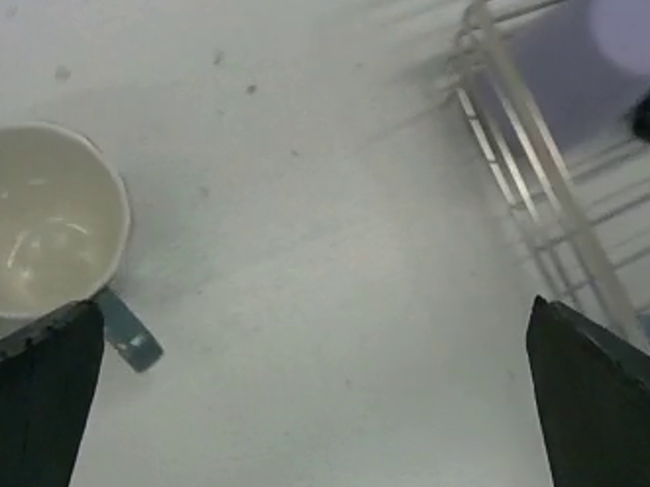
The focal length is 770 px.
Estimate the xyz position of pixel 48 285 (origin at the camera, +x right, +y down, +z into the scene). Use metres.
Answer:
(-0.148, 0.022, 0.414)

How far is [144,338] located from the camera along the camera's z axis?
0.32 m

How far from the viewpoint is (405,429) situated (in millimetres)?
439

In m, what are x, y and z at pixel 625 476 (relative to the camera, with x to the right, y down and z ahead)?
(0.042, 0.032, 0.106)

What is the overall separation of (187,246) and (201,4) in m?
0.15

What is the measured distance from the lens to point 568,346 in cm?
13.1

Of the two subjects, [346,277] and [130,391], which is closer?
[130,391]

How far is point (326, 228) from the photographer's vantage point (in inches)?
17.85

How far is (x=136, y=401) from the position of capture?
413mm

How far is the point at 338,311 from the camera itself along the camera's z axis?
17.52 inches

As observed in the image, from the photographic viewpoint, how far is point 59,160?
324 millimetres

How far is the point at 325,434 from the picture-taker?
430 millimetres

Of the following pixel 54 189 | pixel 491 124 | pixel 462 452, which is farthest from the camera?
pixel 491 124

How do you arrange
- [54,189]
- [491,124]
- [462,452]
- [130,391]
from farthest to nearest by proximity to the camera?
[491,124] > [462,452] > [130,391] > [54,189]

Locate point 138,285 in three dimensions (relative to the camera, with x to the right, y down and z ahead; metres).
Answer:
(-0.102, 0.023, 0.425)

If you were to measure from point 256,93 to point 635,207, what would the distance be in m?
0.26

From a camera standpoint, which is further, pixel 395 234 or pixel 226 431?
pixel 395 234

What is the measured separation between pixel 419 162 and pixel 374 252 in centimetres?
6.5

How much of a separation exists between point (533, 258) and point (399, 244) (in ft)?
0.29

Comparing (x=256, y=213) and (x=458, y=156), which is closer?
(x=256, y=213)

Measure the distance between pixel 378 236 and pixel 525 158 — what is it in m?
0.11

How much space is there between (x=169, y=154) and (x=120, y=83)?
5.1 centimetres

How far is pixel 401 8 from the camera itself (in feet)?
1.62
